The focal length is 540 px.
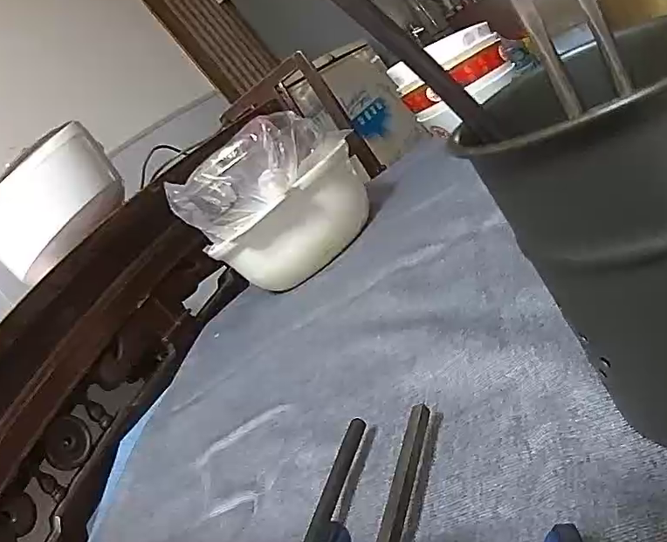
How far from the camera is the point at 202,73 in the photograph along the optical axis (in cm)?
253.8

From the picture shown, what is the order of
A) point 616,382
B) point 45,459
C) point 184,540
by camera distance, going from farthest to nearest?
point 45,459 > point 184,540 > point 616,382

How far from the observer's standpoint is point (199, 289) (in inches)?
28.85

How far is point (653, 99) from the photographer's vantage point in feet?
0.25

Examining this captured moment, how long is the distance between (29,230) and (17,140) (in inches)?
51.68

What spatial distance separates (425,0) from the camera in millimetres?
3723

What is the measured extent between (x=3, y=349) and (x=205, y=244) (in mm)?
338

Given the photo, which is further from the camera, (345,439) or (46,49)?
(46,49)

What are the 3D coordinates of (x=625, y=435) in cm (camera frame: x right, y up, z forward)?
(8.7, -4.7, 13.8)

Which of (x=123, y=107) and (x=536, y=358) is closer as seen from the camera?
(x=536, y=358)

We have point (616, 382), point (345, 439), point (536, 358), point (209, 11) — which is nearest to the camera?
point (616, 382)

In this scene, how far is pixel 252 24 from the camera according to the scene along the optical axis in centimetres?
289.6

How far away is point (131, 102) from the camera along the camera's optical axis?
2128 millimetres

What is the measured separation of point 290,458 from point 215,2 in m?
3.15

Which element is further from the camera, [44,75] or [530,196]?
[44,75]

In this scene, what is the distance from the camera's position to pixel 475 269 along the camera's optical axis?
0.30m

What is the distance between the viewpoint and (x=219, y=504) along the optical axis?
0.28 meters

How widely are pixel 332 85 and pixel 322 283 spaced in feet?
5.70

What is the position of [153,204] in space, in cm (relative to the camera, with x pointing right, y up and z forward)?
(-24.9, 9.9, 71.1)

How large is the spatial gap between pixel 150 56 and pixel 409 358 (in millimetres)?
2502

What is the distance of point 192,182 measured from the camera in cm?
51.5

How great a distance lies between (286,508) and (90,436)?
40.2cm

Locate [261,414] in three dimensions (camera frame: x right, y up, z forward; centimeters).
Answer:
(-4.8, -9.1, 34.0)
